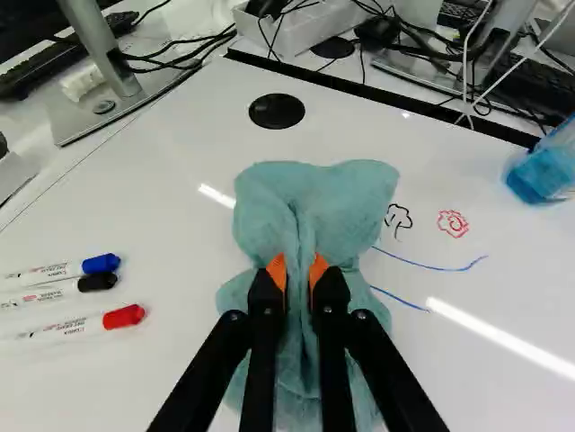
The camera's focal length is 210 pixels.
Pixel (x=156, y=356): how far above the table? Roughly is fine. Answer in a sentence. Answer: It's 0 millimetres up.
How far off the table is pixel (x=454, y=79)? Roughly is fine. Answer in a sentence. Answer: Its height is 19 millimetres.
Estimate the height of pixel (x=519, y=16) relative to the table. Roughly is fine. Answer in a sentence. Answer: It's 117 millimetres up.
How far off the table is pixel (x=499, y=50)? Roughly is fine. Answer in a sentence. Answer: It's 74 millimetres up.
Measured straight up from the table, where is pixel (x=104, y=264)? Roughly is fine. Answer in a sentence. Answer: It's 17 millimetres up.
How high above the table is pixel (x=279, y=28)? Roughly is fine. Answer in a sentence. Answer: It's 51 millimetres up.
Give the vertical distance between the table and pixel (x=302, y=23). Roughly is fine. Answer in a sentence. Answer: Its height is 53 millimetres.
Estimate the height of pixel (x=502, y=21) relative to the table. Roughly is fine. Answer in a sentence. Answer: Its height is 107 millimetres.
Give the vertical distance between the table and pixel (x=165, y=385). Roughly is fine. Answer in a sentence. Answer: Its height is 0 millimetres.
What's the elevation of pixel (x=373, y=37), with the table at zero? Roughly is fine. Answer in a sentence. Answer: Its height is 31 millimetres.
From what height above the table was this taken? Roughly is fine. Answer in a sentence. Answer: The camera is at 217 millimetres.
